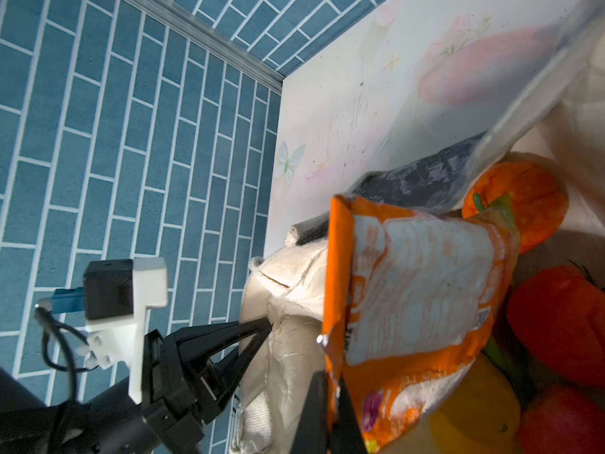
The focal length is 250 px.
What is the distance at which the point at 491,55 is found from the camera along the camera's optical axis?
29.0 centimetres

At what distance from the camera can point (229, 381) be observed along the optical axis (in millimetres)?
222

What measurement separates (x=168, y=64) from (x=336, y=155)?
407 mm

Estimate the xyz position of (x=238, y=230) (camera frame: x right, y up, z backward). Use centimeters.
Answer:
(-15.7, -1.2, -65.7)

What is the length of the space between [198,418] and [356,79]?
1.645 ft

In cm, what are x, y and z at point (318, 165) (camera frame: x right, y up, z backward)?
(3.5, 11.3, -51.2)

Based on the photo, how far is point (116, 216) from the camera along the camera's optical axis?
0.512 m

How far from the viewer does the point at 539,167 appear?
18.5 centimetres

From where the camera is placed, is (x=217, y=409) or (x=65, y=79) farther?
(x=65, y=79)

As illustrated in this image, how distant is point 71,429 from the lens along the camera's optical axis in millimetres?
170

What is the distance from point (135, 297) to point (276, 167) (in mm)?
500

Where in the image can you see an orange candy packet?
(411,283)

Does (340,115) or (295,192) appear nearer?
(340,115)

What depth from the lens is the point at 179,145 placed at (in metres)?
0.583

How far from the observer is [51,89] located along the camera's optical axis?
470 millimetres

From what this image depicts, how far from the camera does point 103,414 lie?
6.99 inches

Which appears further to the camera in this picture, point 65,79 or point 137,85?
point 137,85

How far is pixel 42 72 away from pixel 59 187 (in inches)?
6.82
